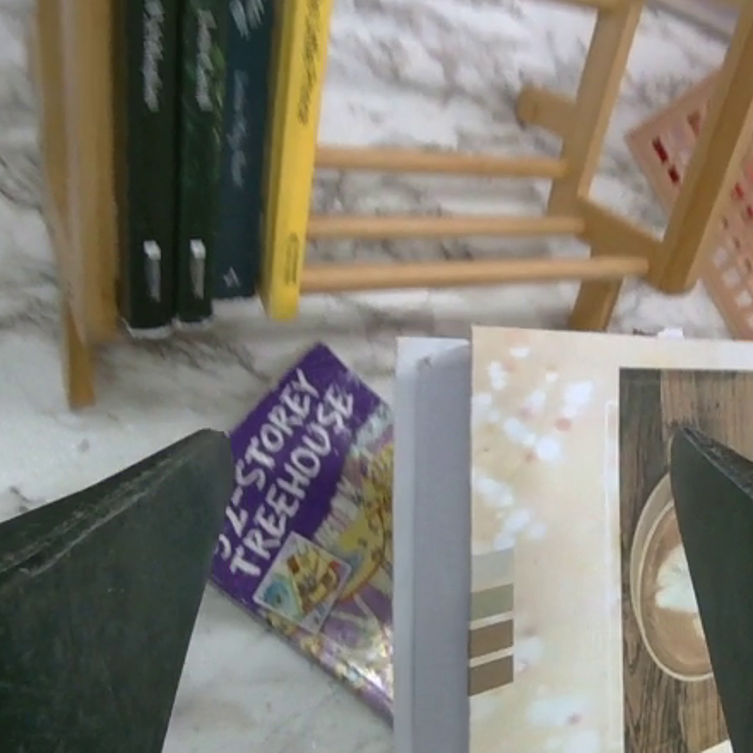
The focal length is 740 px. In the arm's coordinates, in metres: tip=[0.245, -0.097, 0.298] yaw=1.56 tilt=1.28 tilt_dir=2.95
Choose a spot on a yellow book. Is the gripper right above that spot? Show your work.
Yellow book: pixel (283, 158)
Where the gripper would land: (172, 556)
Gap right in the picture ~ -0.011 m, after correcting for the viewing angle (in raw pixels, the point is right of the landing spot)
Gap up in the picture ~ 0.131 m
Picture right, in the arm's axes = (cos(yaw), sin(yaw)) = (cos(1.56), sin(1.56)) = (0.011, 1.000)
Picture up, in the arm's axes = (-sin(yaw), cos(yaw)) = (-1.000, 0.011)
Move = gap right * picture right + gap up * picture up = -0.011 * (0.011, 1.000) + 0.131 * (-1.000, 0.011) = (-0.131, -0.010) m
Goal = tip + move = (0.245, -0.097) + (-0.131, -0.010) = (0.114, -0.107) m
Distance to move = sqrt((-0.131)**2 + (-0.010)**2) = 0.131 m
Lined up (within 0.02 m)? 0.131 >= 0.02, so no
